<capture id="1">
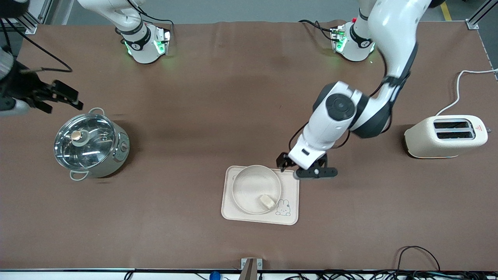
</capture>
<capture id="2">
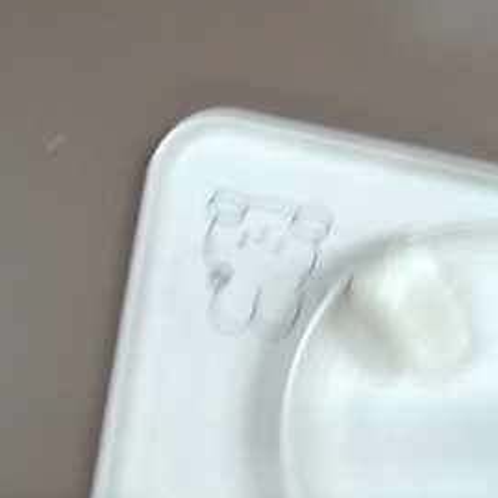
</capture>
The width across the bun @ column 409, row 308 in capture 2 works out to 38 millimeters.
